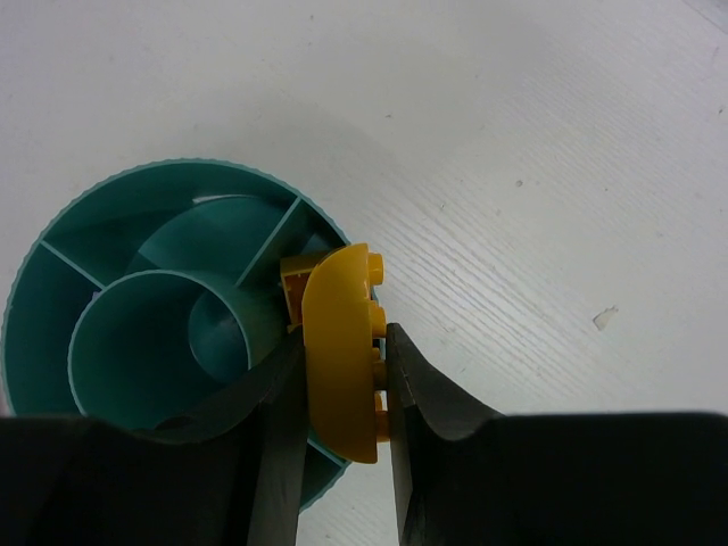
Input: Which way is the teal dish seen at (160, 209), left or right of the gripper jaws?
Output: left
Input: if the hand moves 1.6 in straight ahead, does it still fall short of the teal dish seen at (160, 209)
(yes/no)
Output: Yes.
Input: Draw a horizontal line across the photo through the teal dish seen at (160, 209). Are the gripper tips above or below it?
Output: Below.
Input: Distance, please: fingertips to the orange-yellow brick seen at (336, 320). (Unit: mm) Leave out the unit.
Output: 22
